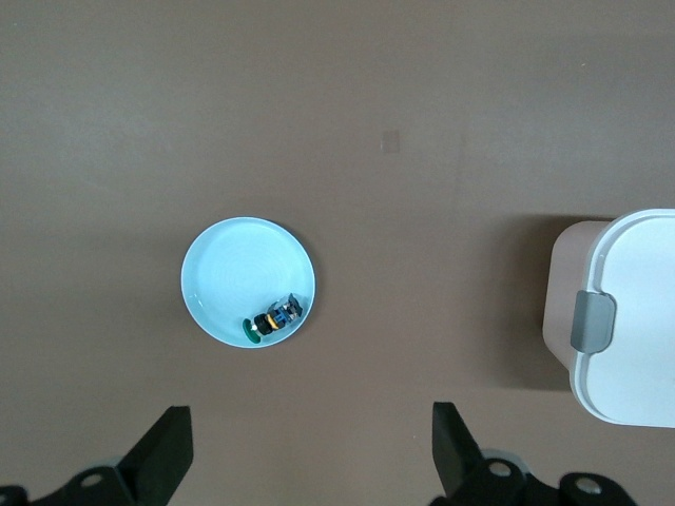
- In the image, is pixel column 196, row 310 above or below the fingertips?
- Above.
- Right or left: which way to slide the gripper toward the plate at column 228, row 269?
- Left.
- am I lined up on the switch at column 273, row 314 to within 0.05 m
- No.
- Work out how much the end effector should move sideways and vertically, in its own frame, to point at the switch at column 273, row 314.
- Left 0.081 m; down 0.048 m.
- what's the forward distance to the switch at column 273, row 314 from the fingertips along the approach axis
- 0.383 m.
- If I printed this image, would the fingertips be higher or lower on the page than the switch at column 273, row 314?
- Lower.
